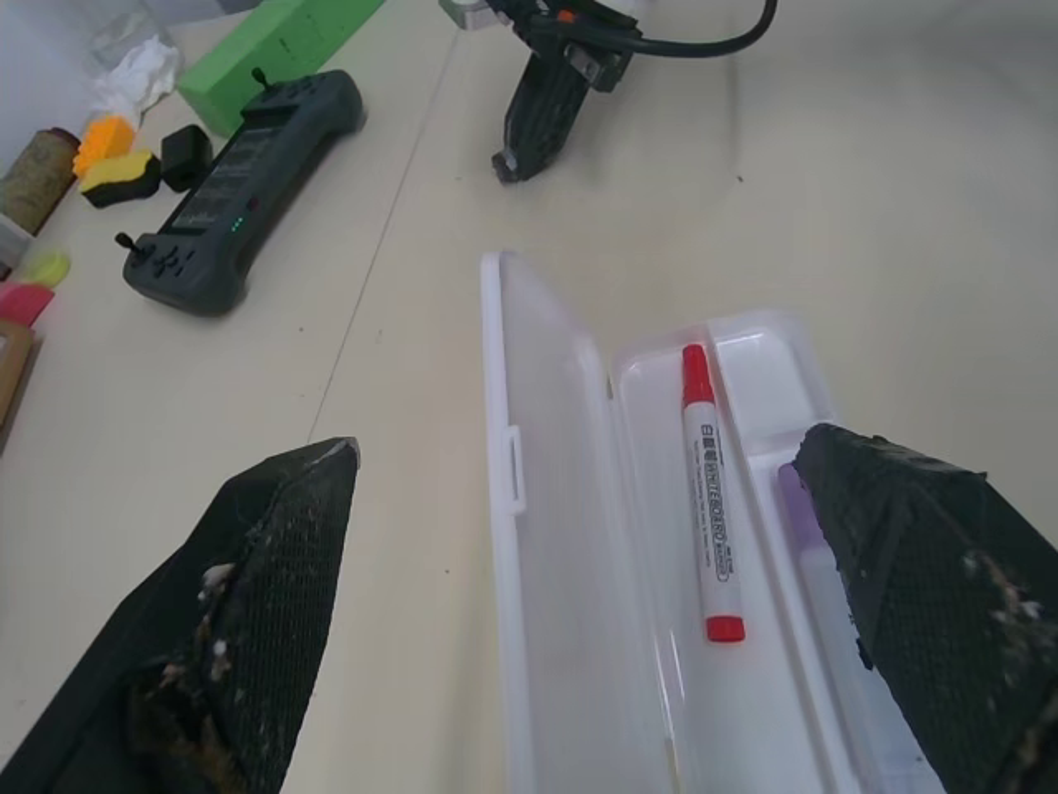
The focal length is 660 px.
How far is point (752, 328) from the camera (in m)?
0.307
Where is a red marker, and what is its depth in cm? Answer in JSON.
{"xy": [721, 602], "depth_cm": 24.8}
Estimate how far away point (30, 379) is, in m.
0.484
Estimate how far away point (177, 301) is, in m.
0.427
